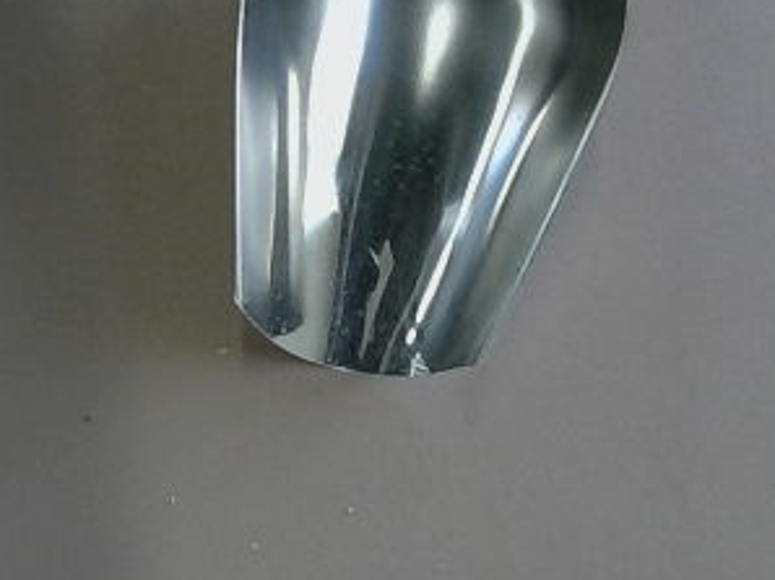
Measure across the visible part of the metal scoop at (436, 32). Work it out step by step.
Actual size ≈ 9.6 cm
Opposite edges: (238, 21), (619, 44)
Apparent size = √((619 - 238)² + (44 - 21)²) = 382 px
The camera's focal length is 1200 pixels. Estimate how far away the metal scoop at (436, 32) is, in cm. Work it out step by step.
Depth = focal length · actual size / apparent size = 1200 · 9.6 / 382 = 30.2 cm
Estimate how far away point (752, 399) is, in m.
0.342
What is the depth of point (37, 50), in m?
0.336
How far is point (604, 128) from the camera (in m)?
0.339
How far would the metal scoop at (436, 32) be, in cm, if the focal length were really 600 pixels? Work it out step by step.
Depth = focal length · actual size / apparent size = 600 · 9.6 / 382 = 15.1 cm
